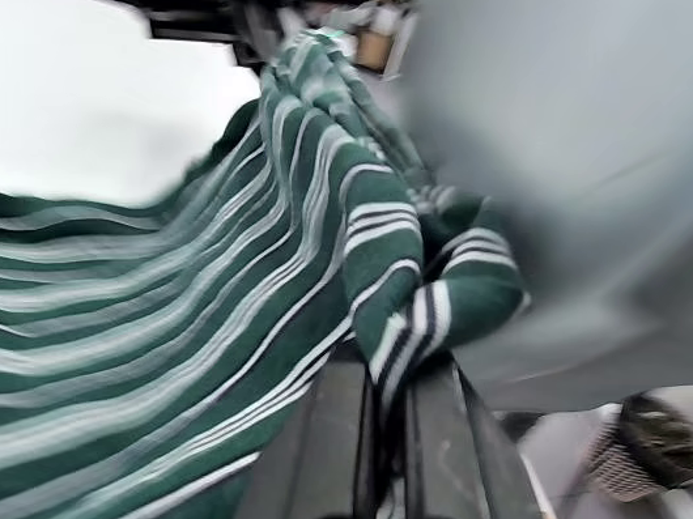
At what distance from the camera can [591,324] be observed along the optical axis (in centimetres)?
11.7

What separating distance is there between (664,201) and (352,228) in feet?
0.272

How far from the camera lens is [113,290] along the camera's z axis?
0.192 m

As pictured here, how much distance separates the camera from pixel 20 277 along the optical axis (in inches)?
7.42

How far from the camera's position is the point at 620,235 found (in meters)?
0.108

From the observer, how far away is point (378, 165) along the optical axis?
0.381 feet

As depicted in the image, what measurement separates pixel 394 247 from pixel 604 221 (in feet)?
0.237

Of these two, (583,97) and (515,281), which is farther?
(583,97)

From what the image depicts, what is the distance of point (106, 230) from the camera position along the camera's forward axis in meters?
0.224

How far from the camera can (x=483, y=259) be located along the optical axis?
3.32 inches

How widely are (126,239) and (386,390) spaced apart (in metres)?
0.199

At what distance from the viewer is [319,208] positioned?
0.134m

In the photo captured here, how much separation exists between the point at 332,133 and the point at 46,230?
0.171 meters

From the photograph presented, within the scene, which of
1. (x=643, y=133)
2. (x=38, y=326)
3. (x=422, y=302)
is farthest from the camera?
(x=38, y=326)

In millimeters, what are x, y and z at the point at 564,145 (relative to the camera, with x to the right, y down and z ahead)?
(69, -36, 124)

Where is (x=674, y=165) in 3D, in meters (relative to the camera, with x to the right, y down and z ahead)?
(0.085, -0.025, 0.099)

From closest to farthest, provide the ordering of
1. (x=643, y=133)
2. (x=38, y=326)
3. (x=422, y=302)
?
(x=422, y=302) → (x=643, y=133) → (x=38, y=326)

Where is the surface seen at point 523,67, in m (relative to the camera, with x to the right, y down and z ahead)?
(0.061, -0.065, 0.138)

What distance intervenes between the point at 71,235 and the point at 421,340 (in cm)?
21.5

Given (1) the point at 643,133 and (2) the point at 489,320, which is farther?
(1) the point at 643,133

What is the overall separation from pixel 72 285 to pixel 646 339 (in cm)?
23.0

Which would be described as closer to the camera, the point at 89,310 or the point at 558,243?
the point at 558,243

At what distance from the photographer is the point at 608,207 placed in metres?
0.109
